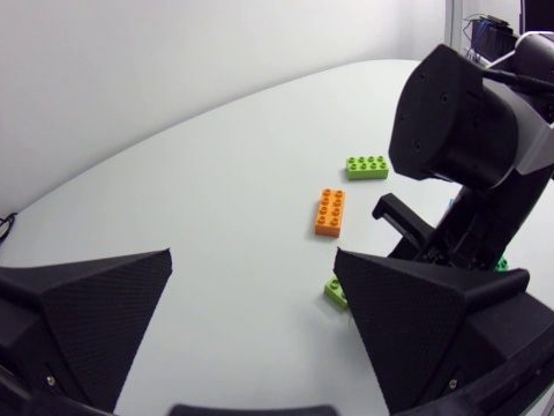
Query: Okay, the point at (135,173) versus the point at (401,120): which one's closer to the camera?
Result: The point at (401,120)
Query: Distance of the point at (420,53) from the lens? (in mm)
Result: ~983 millimeters
Query: Where along the depth axis is the point at (83,253), counting from the camera? (in mm)
Result: ~334 millimeters
Query: Depth to the point at (73,62), please. (in mm)
Result: ~357 millimeters
